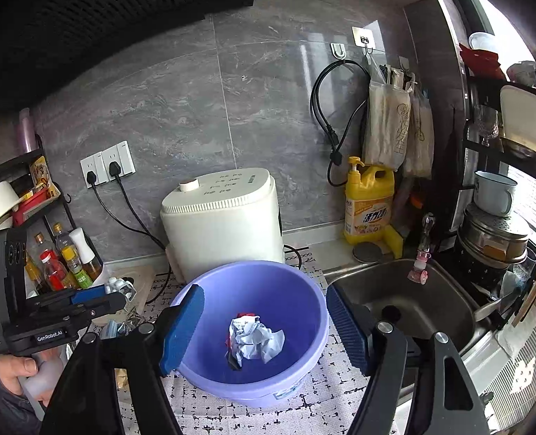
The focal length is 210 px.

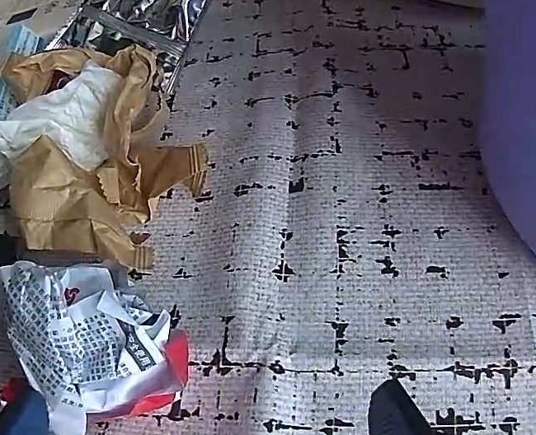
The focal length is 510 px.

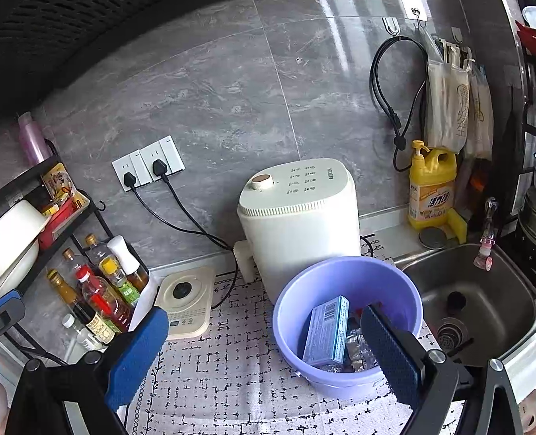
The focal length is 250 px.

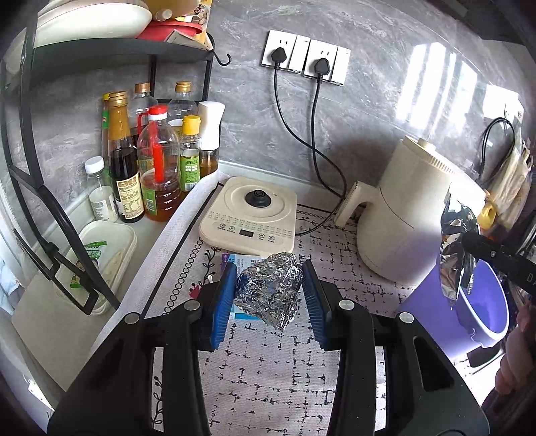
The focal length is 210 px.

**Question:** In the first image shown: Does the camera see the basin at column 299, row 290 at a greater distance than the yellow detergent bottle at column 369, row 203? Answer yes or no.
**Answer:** no

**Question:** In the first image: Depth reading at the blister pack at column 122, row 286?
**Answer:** 6.8 inches, roughly.

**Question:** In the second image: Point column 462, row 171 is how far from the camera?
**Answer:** I'd say 8.6 inches.

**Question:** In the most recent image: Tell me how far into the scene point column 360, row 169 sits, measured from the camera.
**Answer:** 18.3 inches or so.

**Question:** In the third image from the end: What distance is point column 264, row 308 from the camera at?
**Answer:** Roughly 7.6 inches from the viewpoint.

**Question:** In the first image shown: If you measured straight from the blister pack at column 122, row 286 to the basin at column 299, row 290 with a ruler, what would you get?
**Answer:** Approximately 8.6 inches.

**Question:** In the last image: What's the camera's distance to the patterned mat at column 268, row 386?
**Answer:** Its depth is about 7.5 inches.

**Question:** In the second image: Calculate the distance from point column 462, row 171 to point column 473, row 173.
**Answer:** It's about 0.2 inches.

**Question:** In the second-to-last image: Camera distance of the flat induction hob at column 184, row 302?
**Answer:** Looks like 21.9 inches.

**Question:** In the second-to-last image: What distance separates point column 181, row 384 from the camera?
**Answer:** It's about 15.2 inches away.

